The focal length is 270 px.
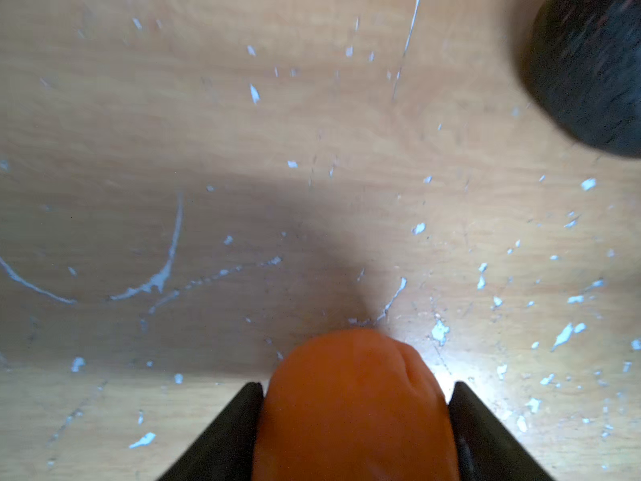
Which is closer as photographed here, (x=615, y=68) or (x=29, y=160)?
(x=615, y=68)

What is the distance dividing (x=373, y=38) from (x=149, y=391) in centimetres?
19.6

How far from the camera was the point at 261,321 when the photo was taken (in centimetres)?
13.5

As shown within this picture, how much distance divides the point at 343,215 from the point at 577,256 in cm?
13.3

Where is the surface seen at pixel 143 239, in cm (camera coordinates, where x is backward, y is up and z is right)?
(-13.6, 0.0, -8.3)

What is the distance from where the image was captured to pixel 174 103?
13.7cm

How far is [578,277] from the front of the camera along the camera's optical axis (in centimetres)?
13.6

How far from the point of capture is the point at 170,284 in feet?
0.444

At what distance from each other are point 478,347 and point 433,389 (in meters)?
0.074

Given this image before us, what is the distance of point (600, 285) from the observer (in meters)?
0.136

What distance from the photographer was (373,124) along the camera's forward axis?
0.137m

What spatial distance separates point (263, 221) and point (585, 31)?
6.21 inches

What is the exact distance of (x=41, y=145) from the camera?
13.6cm

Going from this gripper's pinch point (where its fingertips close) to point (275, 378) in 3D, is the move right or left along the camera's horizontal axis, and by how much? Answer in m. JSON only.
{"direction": "left", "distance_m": 0.024}

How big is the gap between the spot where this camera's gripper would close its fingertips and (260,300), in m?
0.061

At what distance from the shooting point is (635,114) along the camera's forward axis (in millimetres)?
102

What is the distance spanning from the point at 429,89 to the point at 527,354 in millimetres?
143

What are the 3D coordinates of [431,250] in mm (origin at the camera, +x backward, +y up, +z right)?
(-136, -5, 58)

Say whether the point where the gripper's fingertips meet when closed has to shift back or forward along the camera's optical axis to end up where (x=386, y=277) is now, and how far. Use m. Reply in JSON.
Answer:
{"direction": "forward", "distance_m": 0.041}

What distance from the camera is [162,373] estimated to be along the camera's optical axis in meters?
0.135

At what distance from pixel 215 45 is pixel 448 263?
0.155 metres

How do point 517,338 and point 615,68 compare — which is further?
point 517,338

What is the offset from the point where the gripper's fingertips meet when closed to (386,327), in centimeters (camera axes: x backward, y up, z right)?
(-4.1, 0.9, 2.5)

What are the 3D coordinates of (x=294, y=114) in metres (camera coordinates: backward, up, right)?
(-0.137, 0.059, -0.012)
